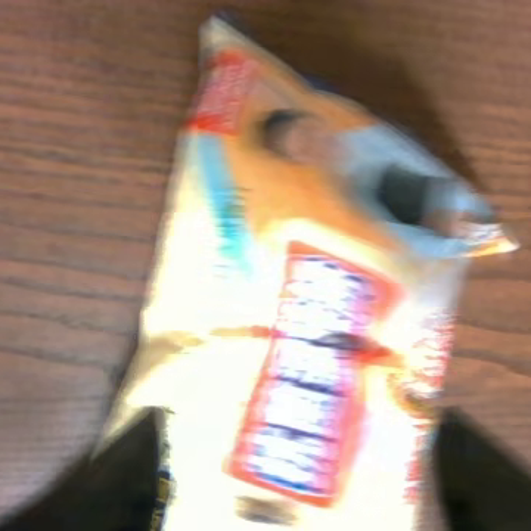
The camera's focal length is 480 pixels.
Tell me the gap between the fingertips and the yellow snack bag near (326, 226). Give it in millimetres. 62 millimetres.
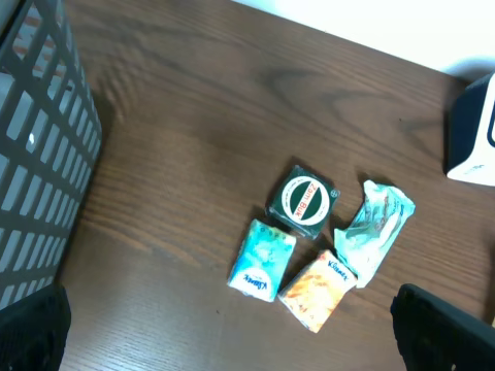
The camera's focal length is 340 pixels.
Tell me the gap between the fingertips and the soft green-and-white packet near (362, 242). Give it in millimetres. 306 millimetres.
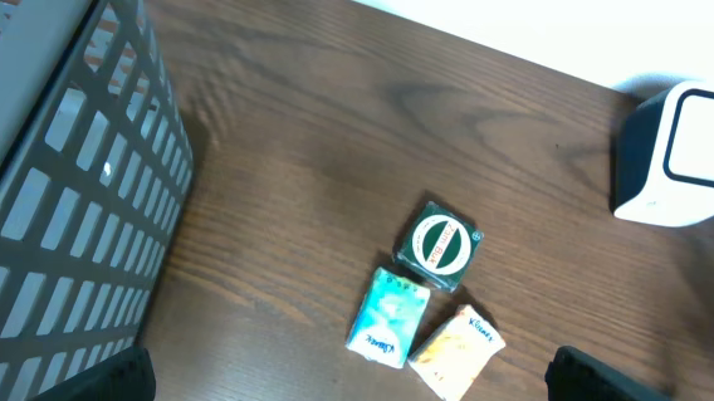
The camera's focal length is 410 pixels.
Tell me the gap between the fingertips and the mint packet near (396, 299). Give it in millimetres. 265 millimetres.
